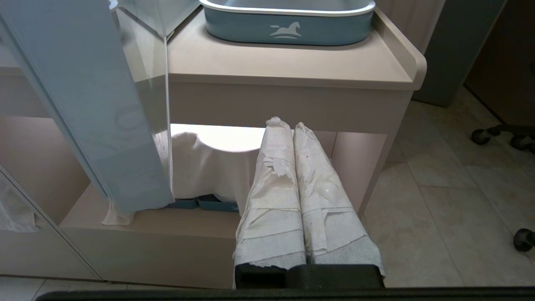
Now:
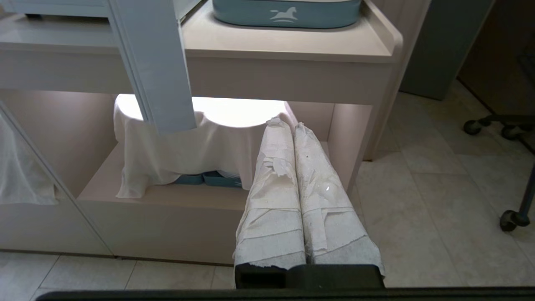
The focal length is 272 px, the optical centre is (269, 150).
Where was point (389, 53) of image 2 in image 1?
[410, 79]
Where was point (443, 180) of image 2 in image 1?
[452, 194]
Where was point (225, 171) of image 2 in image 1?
[221, 195]
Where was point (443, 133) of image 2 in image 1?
[450, 143]
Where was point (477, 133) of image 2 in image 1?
[486, 142]
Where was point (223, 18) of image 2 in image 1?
[217, 33]
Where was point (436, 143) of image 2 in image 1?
[444, 154]
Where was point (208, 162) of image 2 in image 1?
[203, 186]
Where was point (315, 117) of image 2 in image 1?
[319, 133]
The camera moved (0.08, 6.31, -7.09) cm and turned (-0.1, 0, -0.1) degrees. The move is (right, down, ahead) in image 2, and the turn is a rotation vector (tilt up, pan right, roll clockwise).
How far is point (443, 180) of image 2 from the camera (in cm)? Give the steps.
Same point in image 1: (452, 194)
Lens distortion: small
Corrected for the turn = (452, 194) rotated by (0.1, 0, 0.1) degrees = (452, 194)
Disparity in y = 194 − 180 = 14 px
Pixels from centre = 194 − 150 = 44 px
Depth = (focal length × move down − pixels from centre × move ahead) / disparity = (272 × 6.31 − 44 × (-7.09)) / 14 = (1716.32 − (-311.96)) / 14 = 2028.28 / 14 = 144.9 cm
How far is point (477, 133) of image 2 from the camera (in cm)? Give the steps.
Same point in image 1: (486, 142)
Lens distortion: small
Corrected for the turn = (486, 142) rotated by (0.1, 0, 0.1) degrees = (486, 142)
Disparity in x = 486 − 477 = 9 px, too small to triangulate
Depth by eye ≈ 172.8 cm
